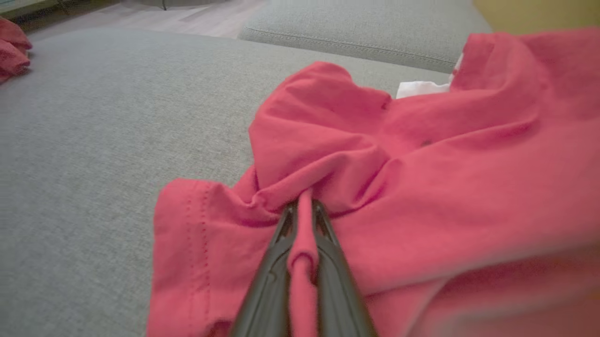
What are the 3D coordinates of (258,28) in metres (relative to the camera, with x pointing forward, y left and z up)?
(0.432, 0.080, 0.300)

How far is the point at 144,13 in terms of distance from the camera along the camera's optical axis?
1591 millimetres

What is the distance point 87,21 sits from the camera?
1.56 metres

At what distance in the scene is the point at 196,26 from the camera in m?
1.38

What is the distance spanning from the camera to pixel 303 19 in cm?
41.2

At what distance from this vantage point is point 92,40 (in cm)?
27.0

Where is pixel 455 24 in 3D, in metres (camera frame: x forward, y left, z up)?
(0.374, -0.258, 0.272)

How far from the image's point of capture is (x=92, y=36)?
0.917 feet

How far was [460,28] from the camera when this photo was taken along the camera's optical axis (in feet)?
1.22

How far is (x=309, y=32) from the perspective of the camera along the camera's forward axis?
0.40m

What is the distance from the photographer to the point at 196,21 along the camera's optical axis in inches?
56.55
